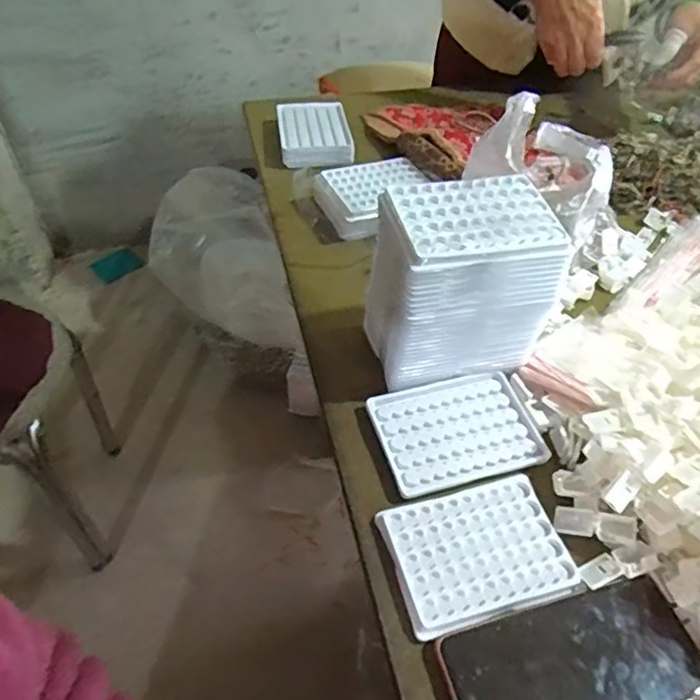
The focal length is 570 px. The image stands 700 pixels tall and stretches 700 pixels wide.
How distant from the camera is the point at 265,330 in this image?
130.6 centimetres

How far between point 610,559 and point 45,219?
63.32 inches

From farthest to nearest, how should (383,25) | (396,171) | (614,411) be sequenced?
(383,25)
(396,171)
(614,411)

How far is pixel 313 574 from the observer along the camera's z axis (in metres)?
1.110

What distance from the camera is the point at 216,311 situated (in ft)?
4.283

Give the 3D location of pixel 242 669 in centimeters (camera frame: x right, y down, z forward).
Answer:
(-18.8, 55.7, 99.3)

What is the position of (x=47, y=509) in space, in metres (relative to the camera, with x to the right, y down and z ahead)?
(-0.630, 0.332, 1.170)

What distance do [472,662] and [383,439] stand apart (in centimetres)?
17.3

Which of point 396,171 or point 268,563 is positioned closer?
point 396,171

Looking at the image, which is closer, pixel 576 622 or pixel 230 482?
pixel 576 622

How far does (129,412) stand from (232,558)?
0.453m

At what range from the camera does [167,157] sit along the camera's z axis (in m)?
1.659

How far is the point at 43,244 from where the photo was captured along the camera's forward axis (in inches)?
62.13

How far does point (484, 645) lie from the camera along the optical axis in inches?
14.82

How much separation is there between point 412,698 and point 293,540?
85.3 cm

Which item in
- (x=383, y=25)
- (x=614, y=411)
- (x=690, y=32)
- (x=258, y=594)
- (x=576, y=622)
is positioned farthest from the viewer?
(x=383, y=25)

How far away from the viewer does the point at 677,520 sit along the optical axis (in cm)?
39.7

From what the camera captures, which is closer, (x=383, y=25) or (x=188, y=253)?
(x=188, y=253)

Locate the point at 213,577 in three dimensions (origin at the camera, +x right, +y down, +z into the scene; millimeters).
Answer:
(-275, 455, 1138)

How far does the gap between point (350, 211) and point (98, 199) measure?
138.6 cm

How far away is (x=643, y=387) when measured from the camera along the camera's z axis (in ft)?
1.514

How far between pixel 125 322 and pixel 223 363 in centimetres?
39.4

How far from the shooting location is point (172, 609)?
1.094 meters
